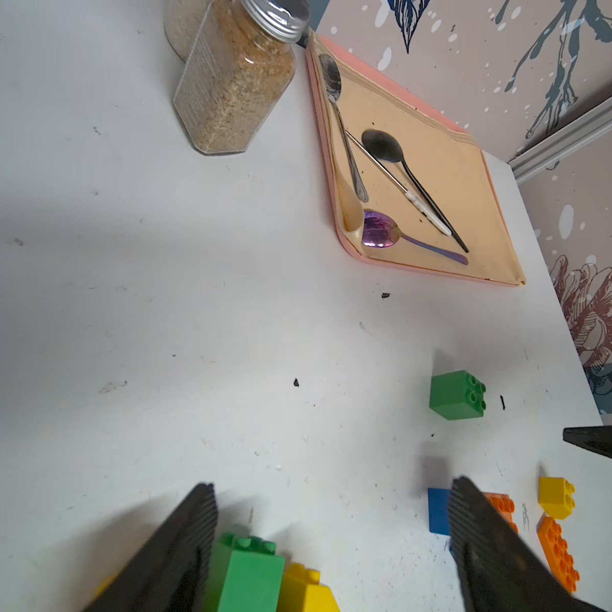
- hey, in this photo is the green brick @ <458, 389> on the left or right side of the spice jar @ <237, 75>?
= right
- Looking at the spice jar @ <237, 75>, would the green brick @ <458, 389> have to come closer to the camera or go farther from it to end up there?
= closer
- Judging by the image, which way, down or up, should the spice jar @ <237, 75> go to reach the green brick @ <458, 389>?
= down
